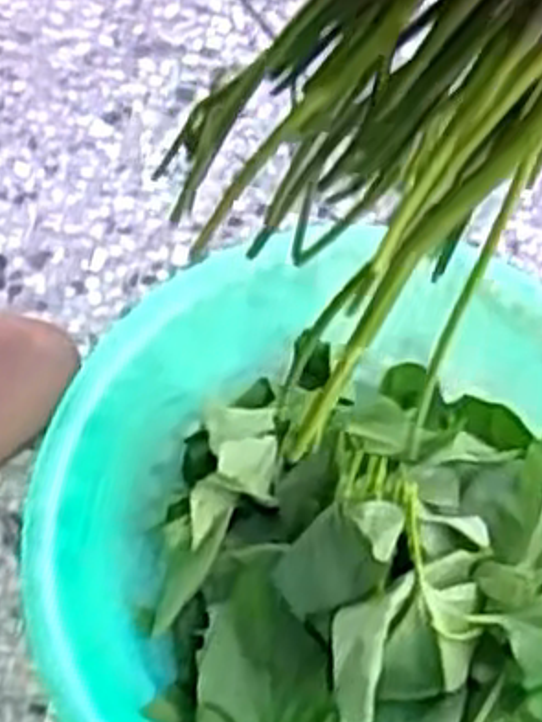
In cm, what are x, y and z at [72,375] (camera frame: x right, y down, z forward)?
(-9.9, 0.6, 66.2)

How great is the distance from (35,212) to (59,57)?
4.01 inches

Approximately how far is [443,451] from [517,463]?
0.04 meters

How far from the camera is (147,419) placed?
2.266 feet

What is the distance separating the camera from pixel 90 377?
650mm

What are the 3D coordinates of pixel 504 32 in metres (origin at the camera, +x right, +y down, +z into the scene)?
(0.055, -0.077, 0.293)

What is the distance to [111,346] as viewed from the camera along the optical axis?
649 mm

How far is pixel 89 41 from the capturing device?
0.77 metres

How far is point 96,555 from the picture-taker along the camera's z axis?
0.67 metres

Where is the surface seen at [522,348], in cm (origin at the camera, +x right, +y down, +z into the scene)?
(13.7, -0.7, 69.6)

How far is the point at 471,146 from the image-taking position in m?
0.32

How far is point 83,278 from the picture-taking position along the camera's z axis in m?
0.72

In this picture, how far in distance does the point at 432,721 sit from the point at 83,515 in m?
0.20

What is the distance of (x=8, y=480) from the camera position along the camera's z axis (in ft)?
2.27

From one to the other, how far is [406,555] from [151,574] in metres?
0.14

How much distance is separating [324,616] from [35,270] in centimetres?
25.8

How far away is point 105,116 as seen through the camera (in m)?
0.75
